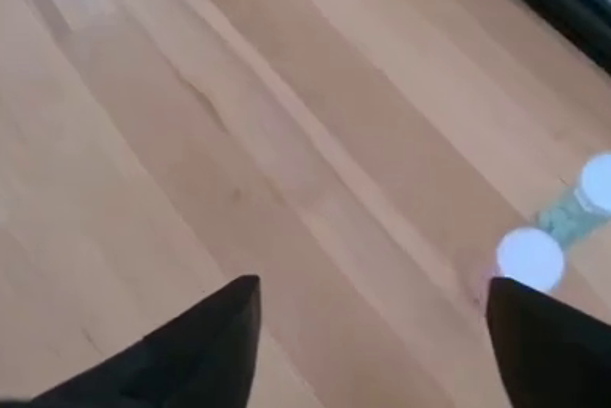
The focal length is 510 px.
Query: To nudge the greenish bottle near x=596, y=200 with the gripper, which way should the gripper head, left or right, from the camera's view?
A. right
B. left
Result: A
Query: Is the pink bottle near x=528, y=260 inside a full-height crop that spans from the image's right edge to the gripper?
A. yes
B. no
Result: A
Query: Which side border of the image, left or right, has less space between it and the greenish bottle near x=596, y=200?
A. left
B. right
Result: B
